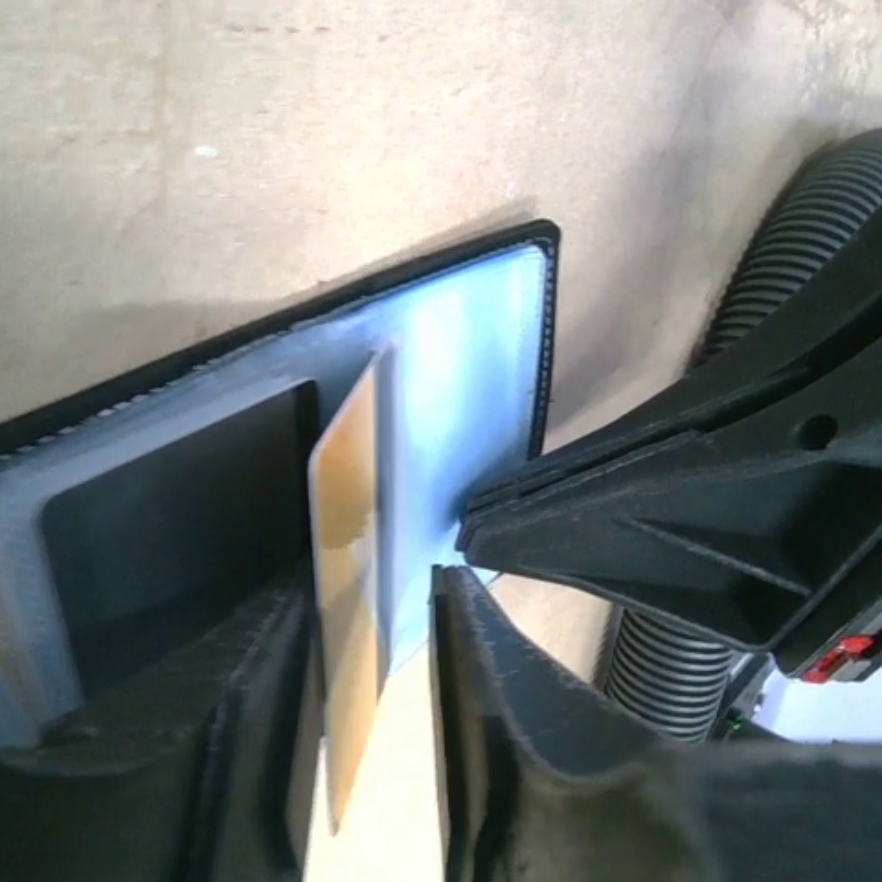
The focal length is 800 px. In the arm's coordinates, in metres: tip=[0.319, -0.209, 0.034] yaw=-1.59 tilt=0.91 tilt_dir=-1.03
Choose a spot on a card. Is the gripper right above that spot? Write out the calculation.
Card: at (346, 491)
Where the gripper would land: (363, 567)
Gap right in the picture ≈ -0.006 m
Gap up in the picture ≈ 0.019 m
Picture right, in the arm's axes = (cos(yaw), sin(yaw)) = (cos(-1.59), sin(-1.59)) = (-0.019, -1.000)
Picture up, in the arm's axes = (-sin(yaw), cos(yaw)) = (1.000, -0.019)
Move = gap right × picture right + gap up × picture up = -0.006 × (-0.019, -1.000) + 0.019 × (1.000, -0.019) = (0.019, 0.006) m
Goal = tip + move = (0.319, -0.209) + (0.019, 0.006) = (0.338, -0.203) m
Distance to move = √(0.019² + 0.006²) = 0.01992 m
Lined up (within 0.02 m)? 0.01992 < 0.02, so yes
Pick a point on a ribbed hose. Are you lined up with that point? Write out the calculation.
Ribbed hose: at (664, 669)
Where the gripper would land: (363, 567)
Gap right in the picture ≈ 0.160 m
Gap up in the picture ≈ -0.120 m
Picture right, in the arm's axes = (cos(yaw), sin(yaw)) = (cos(-1.59), sin(-1.59)) = (-0.019, -1.000)
Picture up, in the arm's axes = (-sin(yaw), cos(yaw)) = (1.000, -0.019)
Move = gap right × picture right + gap up × picture up = 0.160 × (-0.019, -1.000) + (-0.120) × (1.000, -0.019) = (-0.123, -0.158) m
Goal = tip + move = (0.319, -0.209) + (-0.123, -0.158) = (0.196, -0.367) m
Distance to move = √((-0.123)² + (-0.158)²) = 0.200 m
Lined up (within 0.02 m)? 0.200 ≥ 0.02, so no
